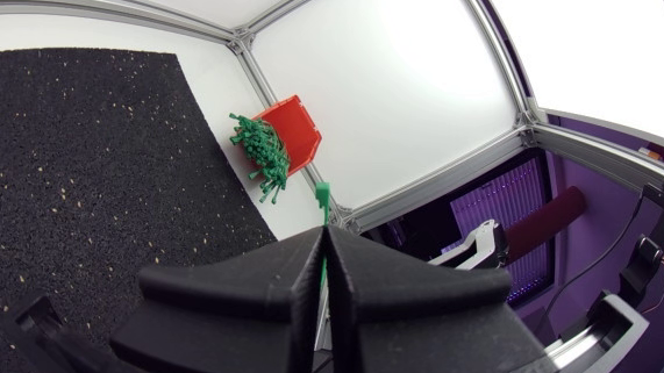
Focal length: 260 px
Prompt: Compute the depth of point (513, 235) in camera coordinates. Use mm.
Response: Approximately 2088 millimeters.

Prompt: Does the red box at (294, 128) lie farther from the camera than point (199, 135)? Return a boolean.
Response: True

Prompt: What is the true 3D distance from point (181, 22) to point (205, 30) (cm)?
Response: It comes to 10.5 centimeters.

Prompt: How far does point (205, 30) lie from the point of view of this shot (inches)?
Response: Depth: 20.7 inches.

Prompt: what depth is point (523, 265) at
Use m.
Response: I'd estimate 2.747 meters.

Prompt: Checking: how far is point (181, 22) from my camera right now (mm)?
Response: 426 millimeters or so.

